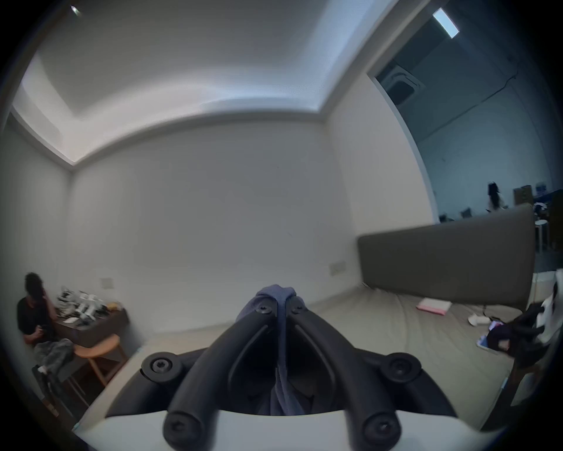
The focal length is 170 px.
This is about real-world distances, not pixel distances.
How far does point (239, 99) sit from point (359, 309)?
2210 millimetres

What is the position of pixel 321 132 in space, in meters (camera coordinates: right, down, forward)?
(0.444, -1.057, 1.653)

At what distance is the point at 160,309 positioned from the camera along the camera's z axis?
1.038m

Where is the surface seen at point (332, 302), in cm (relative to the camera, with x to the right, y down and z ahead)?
(42.9, 65.1, 127.7)

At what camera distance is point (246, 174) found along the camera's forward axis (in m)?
1.383

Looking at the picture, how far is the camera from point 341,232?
1.517 metres

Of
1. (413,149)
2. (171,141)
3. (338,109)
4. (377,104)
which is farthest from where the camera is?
(338,109)

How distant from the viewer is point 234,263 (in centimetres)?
125.7

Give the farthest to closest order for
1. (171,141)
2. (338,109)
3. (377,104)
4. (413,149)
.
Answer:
(338,109) > (171,141) > (377,104) > (413,149)

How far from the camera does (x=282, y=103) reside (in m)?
1.481

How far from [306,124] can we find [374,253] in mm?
1510

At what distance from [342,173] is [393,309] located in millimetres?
1341

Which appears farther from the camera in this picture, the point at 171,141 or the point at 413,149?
the point at 171,141

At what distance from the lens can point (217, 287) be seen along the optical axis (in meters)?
1.196

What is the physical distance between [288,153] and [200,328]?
1766mm

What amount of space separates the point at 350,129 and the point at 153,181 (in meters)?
1.887

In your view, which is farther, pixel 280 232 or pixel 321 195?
pixel 321 195

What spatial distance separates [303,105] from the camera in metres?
1.542

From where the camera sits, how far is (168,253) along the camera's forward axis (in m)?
1.132

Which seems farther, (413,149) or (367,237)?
(367,237)

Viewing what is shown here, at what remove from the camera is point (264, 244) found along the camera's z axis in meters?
1.337

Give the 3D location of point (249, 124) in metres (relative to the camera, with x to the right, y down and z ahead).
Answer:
(-0.322, -1.035, 1.466)

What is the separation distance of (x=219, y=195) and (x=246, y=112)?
85.8 centimetres
